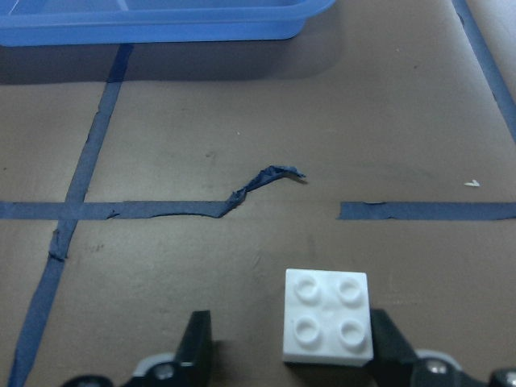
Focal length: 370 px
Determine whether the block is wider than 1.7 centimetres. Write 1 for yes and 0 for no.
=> 1
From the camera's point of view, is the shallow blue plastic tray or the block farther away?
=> The shallow blue plastic tray
